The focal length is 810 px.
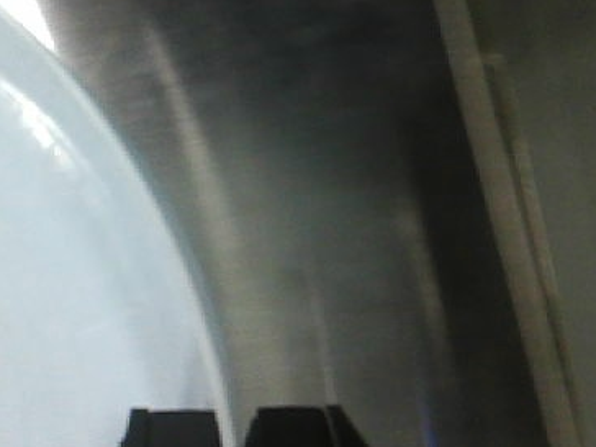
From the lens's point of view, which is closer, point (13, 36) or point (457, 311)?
point (13, 36)

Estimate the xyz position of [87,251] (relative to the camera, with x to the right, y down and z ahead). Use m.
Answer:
(-0.035, 0.005, 0.134)

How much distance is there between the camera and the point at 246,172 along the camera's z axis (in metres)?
0.224

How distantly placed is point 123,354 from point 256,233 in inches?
3.60

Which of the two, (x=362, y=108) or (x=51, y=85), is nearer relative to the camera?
(x=51, y=85)

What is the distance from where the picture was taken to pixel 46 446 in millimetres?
139

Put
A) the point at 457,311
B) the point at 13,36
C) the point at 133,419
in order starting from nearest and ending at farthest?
the point at 133,419 → the point at 13,36 → the point at 457,311

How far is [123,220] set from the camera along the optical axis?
0.444ft

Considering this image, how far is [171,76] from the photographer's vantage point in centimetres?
23.2

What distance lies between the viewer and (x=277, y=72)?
8.80 inches

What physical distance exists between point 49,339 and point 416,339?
10.5cm

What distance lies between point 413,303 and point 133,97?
0.099 m

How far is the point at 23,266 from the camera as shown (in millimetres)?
136

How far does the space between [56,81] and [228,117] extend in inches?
3.81

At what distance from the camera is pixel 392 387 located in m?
0.212

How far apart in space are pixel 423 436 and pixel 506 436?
0.066ft

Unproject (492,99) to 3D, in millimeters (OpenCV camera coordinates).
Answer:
(49, -31, 212)

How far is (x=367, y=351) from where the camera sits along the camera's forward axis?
0.702 feet

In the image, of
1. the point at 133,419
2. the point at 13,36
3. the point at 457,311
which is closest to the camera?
the point at 133,419

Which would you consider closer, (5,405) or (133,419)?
(133,419)

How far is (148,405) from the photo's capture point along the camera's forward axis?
134 millimetres

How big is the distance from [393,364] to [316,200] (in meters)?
0.047

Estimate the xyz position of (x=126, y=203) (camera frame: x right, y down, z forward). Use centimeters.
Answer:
(-2.9, -0.3, 13.6)
